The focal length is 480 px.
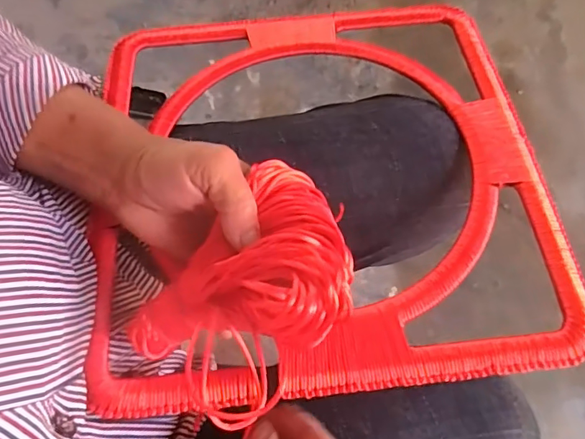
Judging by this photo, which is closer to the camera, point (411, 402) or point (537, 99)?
point (411, 402)

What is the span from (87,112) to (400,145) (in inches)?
8.56

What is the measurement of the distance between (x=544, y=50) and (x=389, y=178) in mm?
701

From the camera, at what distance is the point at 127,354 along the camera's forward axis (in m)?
0.318

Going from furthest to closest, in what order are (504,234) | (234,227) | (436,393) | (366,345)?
1. (504,234)
2. (436,393)
3. (366,345)
4. (234,227)

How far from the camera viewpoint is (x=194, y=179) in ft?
0.893

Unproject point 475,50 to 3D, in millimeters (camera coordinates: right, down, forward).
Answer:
(161, -150, 415)

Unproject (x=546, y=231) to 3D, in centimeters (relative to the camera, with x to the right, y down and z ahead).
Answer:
(17.9, 0.8, 33.6)

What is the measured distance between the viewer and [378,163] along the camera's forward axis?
35.7 centimetres

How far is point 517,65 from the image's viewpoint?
85.8cm

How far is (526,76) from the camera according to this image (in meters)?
0.856

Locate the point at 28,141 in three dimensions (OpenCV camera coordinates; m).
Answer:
(-0.163, -0.048, 0.295)

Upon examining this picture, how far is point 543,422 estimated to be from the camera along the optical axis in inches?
27.88

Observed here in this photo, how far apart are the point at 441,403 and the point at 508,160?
191 mm

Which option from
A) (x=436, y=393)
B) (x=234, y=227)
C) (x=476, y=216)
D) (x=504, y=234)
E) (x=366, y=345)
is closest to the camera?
(x=234, y=227)

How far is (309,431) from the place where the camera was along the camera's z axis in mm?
302

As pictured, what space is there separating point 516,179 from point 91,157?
296mm

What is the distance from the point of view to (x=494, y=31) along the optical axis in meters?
0.872

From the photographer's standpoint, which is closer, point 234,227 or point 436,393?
point 234,227

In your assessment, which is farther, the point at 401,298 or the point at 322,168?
the point at 322,168

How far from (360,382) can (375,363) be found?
15 millimetres

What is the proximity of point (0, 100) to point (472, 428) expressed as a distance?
0.390m

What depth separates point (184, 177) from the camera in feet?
0.893
